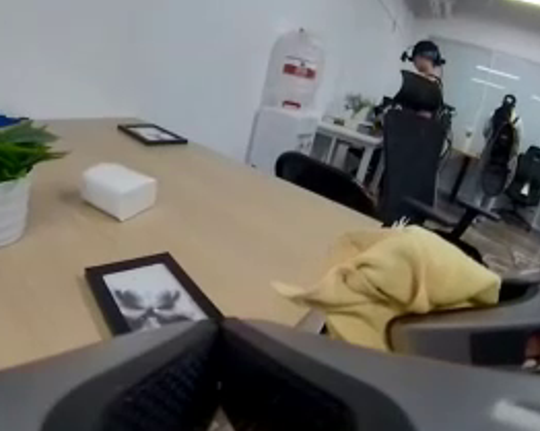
distance from camera to the surface at (15, 145): 11.0 inches
the surface at (139, 104) ↔ the surface at (155, 38) distance: 11.4 inches
deeper of the surface at (122, 363) and the surface at (139, 104): the surface at (139, 104)
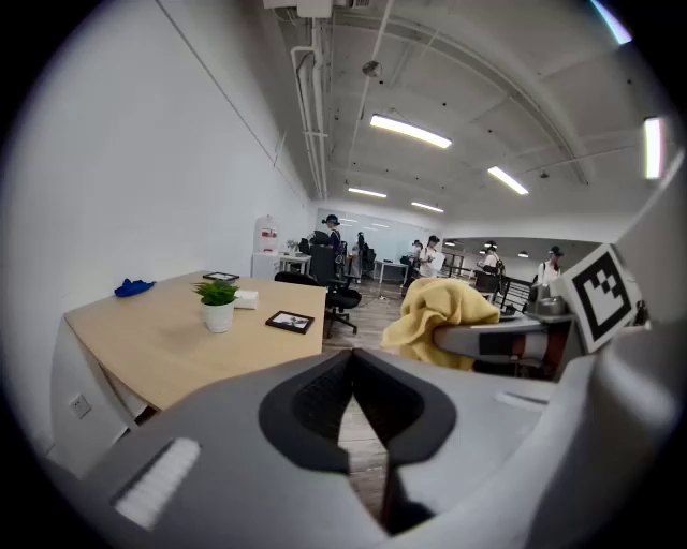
distance from camera to the surface at (378, 261): 196.5 inches
the surface at (246, 188) ↔ the surface at (274, 149) distance: 37.7 inches
deeper of the surface at (236, 154) and the surface at (274, 149): the surface at (274, 149)
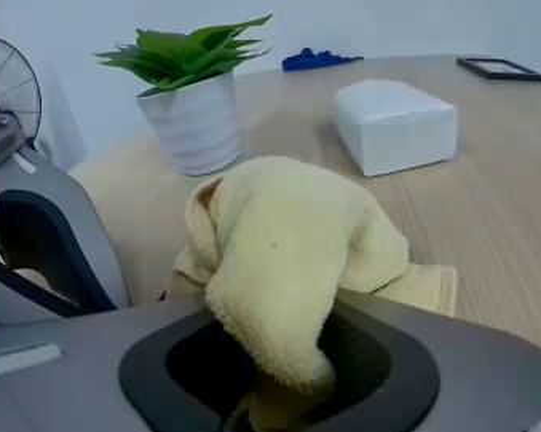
distance from camera to the surface at (447, 244): 5.2 inches
the surface at (74, 145) ↔ the surface at (78, 236) distance: 61.7 inches
deeper of the surface at (366, 27) and the surface at (78, 236): the surface at (366, 27)
